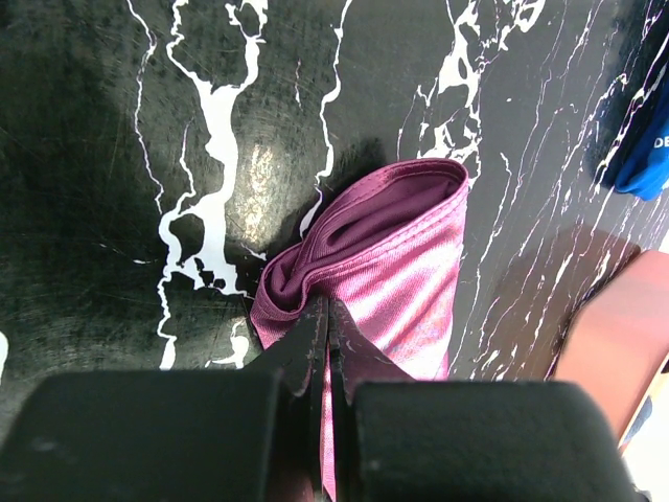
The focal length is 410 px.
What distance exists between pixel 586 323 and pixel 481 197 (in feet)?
0.97

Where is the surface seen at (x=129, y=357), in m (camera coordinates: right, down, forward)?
(-0.060, 0.030, 0.117)

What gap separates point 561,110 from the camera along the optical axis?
0.23 m

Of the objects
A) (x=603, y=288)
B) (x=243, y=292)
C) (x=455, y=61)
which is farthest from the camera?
(x=603, y=288)

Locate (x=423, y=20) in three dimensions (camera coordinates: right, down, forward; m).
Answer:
(0.030, -0.080, 0.139)

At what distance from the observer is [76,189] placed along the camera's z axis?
0.304ft

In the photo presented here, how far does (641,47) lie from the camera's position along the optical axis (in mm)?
267

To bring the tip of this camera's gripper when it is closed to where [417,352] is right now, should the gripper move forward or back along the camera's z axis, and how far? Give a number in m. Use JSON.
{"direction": "forward", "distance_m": 0.023}

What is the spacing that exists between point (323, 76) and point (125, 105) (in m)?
0.06

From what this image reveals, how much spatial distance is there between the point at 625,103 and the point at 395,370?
12.22 inches

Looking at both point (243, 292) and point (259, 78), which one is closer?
point (259, 78)

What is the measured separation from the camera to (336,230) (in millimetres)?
143

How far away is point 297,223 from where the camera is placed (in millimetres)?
138

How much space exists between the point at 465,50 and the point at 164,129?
120 millimetres

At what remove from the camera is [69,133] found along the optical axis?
8.7cm

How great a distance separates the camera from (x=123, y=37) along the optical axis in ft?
0.28

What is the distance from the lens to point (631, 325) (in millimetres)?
391

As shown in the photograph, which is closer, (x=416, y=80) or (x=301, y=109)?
(x=301, y=109)

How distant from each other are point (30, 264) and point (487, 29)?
0.17 metres

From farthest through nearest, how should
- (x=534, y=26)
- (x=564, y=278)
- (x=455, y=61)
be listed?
(x=564, y=278) → (x=534, y=26) → (x=455, y=61)

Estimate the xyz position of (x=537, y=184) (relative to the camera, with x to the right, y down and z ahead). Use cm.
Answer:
(12.3, -4.3, 24.7)

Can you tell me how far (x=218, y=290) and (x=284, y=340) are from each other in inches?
1.48

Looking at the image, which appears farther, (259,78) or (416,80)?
(416,80)

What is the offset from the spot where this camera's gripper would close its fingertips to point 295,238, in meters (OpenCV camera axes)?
(-0.012, -0.025, -0.009)

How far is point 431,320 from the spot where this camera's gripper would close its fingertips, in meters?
0.05

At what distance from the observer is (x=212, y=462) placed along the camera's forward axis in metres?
0.03

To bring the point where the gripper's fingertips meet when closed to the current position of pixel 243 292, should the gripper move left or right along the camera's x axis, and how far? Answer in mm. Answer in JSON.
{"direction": "left", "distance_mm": 29}
